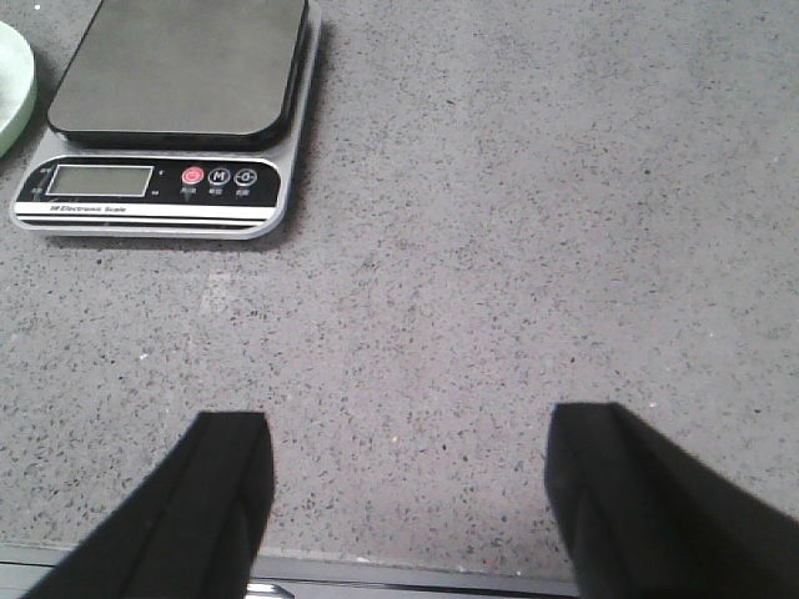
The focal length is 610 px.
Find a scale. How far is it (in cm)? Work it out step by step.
Pixel: (176, 115)
Opposite edges: (47, 115), (303, 120)
Size in the image = sqrt((303 - 47)^2 + (120 - 115)^2) = 256 px
True size ≈ 14.1 cm
Distance from the camera = focal length * true size / size in the image = 610 * 14.1 / 256 = 33.6 cm
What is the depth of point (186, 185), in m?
0.332
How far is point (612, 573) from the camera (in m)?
0.077
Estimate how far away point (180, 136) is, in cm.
33.8
